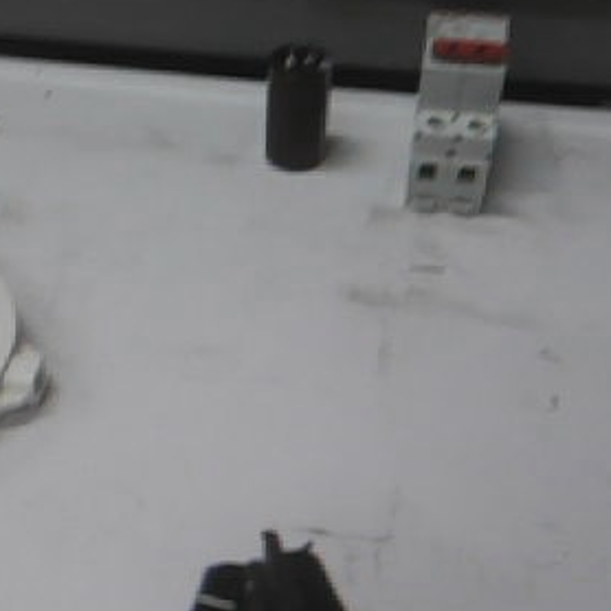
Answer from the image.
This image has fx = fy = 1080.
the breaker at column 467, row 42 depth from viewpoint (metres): 0.463
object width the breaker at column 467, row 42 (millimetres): 35
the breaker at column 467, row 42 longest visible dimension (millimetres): 87
